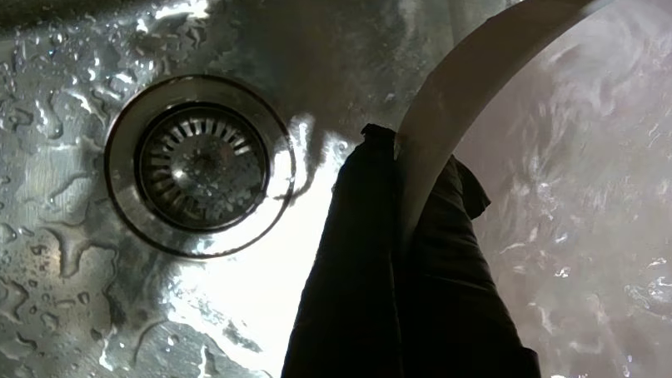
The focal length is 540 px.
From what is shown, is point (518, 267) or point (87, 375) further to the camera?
point (87, 375)

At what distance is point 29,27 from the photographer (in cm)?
31.7

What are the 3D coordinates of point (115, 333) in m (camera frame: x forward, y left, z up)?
(0.361, 0.147, -0.097)

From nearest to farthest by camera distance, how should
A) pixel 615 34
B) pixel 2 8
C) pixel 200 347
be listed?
pixel 615 34 < pixel 2 8 < pixel 200 347

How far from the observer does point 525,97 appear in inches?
5.98

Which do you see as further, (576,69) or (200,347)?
(200,347)

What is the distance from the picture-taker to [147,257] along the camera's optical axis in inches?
14.02

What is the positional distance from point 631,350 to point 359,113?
0.780 ft

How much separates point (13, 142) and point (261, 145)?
0.150m

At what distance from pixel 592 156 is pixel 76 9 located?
0.959ft

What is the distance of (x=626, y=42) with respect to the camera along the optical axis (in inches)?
5.59

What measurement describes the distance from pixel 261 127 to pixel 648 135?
244 millimetres

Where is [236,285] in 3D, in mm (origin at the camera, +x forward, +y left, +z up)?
(368, 68, -66)

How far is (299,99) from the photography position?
0.354 m

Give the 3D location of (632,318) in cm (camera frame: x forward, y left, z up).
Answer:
(16.1, -9.0, -3.9)

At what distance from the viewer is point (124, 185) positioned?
1.134 ft

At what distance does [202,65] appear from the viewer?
340 millimetres

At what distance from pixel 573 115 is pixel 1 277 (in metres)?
0.347

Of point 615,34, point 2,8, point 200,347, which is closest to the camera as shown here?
point 615,34

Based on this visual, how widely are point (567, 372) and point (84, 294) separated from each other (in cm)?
30.4

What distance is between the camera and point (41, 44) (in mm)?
322

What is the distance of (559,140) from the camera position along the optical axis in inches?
6.18

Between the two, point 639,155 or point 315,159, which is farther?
point 315,159
